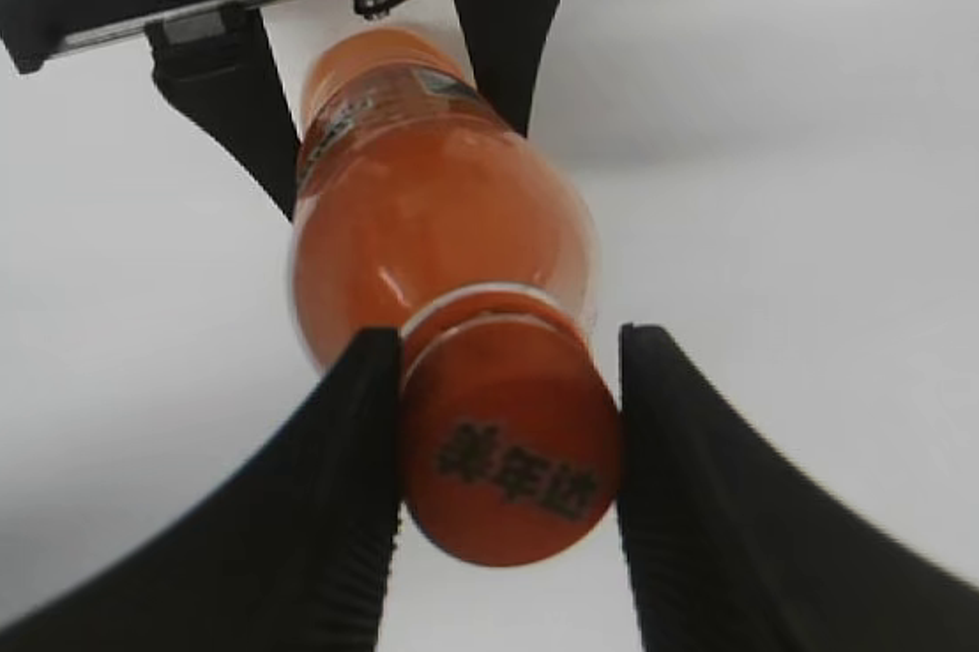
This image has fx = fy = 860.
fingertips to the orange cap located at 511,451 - 2.1 cm
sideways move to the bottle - Left 1.1 cm
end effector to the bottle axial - 2.0 cm
